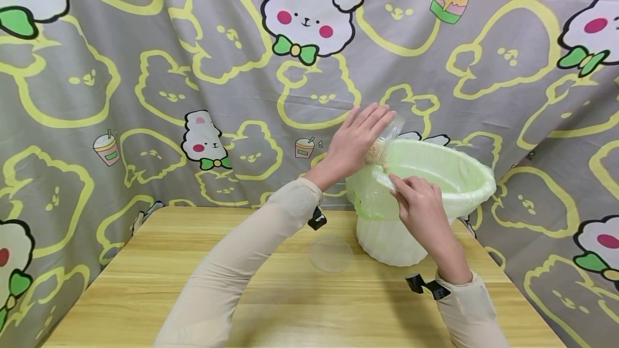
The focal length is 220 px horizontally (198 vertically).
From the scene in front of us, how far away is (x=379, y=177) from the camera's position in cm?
42.8

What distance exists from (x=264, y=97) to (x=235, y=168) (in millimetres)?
225

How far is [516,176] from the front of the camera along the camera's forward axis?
575mm

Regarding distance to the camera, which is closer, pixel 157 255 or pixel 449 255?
pixel 449 255

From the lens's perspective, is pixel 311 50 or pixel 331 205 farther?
pixel 331 205

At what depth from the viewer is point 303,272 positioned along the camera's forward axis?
1.848 feet

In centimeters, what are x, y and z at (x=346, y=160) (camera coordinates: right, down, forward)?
(6.1, -2.6, 37.1)

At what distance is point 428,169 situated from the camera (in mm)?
602

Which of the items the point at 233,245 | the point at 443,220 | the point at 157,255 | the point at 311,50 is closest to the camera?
the point at 233,245

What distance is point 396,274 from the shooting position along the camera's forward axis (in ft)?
1.828

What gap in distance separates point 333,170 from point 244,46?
367mm

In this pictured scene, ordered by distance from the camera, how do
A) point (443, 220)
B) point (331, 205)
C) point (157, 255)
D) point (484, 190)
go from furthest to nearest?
point (331, 205) > point (157, 255) > point (484, 190) > point (443, 220)

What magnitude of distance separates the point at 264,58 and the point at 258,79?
0.057m

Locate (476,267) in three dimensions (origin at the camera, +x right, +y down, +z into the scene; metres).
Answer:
(0.437, 0.269, 0.589)

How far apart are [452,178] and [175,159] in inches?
29.17

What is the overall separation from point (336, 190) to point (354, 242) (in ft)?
0.595

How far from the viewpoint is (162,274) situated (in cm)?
53.3

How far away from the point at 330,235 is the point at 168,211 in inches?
20.24

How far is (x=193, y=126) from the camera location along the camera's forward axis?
0.585 metres

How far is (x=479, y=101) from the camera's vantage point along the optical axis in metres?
0.572

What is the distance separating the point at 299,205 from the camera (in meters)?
0.332

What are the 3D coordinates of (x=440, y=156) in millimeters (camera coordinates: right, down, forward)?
(331, -50, 567)

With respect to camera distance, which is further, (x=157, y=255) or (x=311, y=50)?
(x=157, y=255)
